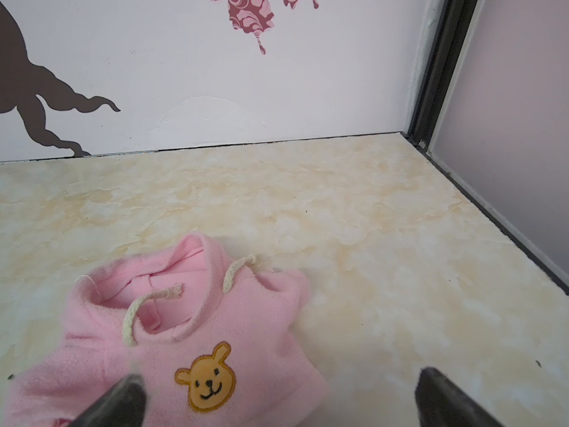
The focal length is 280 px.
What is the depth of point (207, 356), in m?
0.192
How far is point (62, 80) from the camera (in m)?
0.402
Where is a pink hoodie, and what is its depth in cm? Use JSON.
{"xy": [234, 382], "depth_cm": 18.3}
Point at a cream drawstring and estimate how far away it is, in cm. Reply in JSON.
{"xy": [234, 269], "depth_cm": 22.5}
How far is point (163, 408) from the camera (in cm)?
17.5
